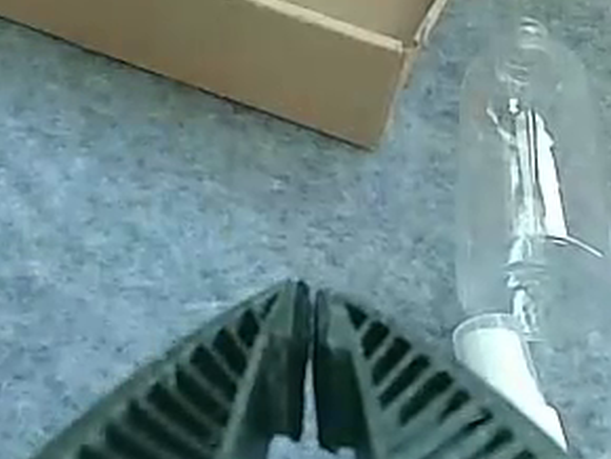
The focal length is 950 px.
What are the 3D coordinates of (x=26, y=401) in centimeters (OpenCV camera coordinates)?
(-6.1, 3.7, 22.2)

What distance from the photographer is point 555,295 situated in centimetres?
26.4

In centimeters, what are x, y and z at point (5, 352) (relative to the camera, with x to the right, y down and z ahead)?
(-6.8, 2.8, 22.8)

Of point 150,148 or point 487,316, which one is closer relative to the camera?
point 487,316

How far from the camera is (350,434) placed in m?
0.113

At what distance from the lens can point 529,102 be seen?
0.316 m

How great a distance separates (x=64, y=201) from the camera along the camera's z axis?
0.259 metres

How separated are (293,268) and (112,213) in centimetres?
5.0

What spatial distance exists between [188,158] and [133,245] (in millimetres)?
35

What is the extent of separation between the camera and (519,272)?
0.267 metres

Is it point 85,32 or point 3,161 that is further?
point 85,32

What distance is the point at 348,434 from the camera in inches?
4.51

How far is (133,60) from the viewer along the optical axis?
29.4cm

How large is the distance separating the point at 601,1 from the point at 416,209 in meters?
0.150

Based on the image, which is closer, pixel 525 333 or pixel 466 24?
pixel 525 333

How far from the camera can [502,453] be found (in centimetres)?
9.5

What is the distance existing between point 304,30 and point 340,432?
0.526 feet

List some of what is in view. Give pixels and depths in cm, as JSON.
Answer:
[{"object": "cardboard box", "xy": [171, 22], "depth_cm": 27.6}]
